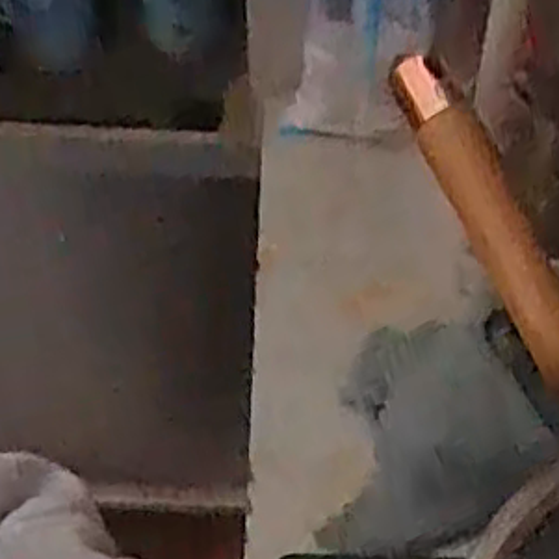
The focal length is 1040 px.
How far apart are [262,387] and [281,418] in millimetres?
24

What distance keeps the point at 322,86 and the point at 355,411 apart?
0.847 ft

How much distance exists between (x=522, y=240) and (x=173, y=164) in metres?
0.372

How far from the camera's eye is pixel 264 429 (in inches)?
24.25

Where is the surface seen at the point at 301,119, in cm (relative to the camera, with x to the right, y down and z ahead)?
(1.7, -11.6, 77.8)

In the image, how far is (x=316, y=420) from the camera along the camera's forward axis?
617 mm

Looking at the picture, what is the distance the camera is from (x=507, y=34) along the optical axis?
55.9 cm

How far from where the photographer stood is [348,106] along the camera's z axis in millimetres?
780

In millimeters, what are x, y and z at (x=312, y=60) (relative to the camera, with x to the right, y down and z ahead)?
(24, -152, 742)

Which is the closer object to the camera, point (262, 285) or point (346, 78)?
point (262, 285)

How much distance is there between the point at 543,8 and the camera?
0.628 meters

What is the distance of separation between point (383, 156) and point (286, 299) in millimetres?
193

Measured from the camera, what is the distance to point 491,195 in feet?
1.774

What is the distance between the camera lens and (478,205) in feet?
1.775

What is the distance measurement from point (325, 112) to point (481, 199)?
26.0 centimetres

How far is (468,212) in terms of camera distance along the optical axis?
1.778ft

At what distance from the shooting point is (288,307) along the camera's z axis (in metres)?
0.676

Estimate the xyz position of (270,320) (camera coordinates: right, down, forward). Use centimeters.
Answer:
(-0.6, 2.6, 66.4)

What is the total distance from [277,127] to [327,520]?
32.6 cm
